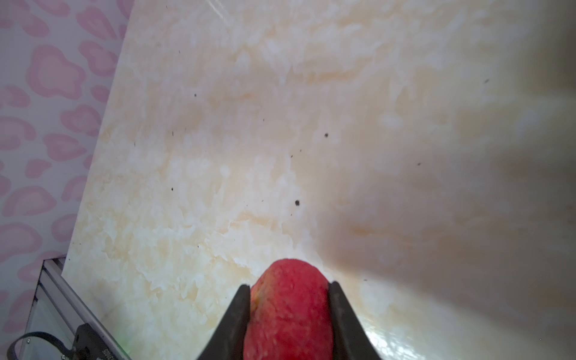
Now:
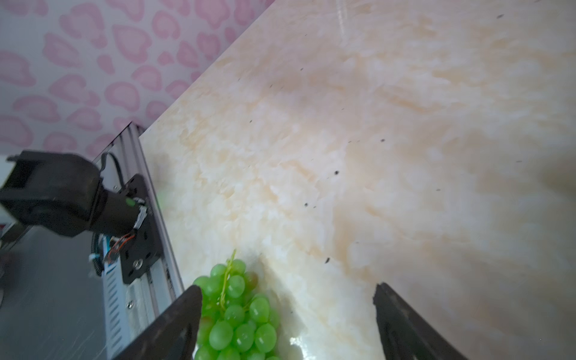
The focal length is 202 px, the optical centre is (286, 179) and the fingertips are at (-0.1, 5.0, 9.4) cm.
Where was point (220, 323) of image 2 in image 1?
out of view
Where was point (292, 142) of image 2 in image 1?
[230, 190]
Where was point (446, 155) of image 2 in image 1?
[404, 116]
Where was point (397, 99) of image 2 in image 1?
[316, 76]
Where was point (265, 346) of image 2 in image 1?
out of view
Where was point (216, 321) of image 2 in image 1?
out of view
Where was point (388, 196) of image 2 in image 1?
[368, 202]
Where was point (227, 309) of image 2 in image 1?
out of view
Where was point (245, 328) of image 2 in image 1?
out of view
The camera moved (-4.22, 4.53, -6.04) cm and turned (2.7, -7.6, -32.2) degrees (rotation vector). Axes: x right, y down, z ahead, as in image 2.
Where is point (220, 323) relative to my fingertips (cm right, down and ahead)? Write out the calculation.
In image 1: out of view, so can't triangulate
Depth: about 16.6 cm
Right of the camera: about -5.4 cm
Down from the camera: about 11.0 cm
From the fingertips = (right, down, depth) - fingertips = (-5.4, 11.0, 16.6) - (-0.1, 5.0, 9.4) = (-5.3, 6.0, 7.2) cm
Between the fingers? no
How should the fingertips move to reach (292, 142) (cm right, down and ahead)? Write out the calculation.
In image 1: (230, 190)
Lens distortion: small
Corrected for the turn = (230, 190) rotated by (-2.7, 7.6, 32.2) degrees = (257, 175)
Parallax in x = 257 - 292 = -35 px
Pixels from centre = 257 - 286 = -29 px
Depth = (focal length * move right - pixels from centre * move ahead) / parallax = (202 * (-4.22) - (-29) * (-6.04)) / (-35) = (-852.44 - 175.16) / (-35) = -1027.6 / (-35) = 29.4 cm
Right of the camera: about 0.9 cm
Down from the camera: about -5.1 cm
From the fingertips = (right, down, depth) - fingertips = (0.9, -5.1, 29.4) - (-0.1, 5.0, 9.4) = (1.0, -10.1, 20.0) cm
Between the fingers? no
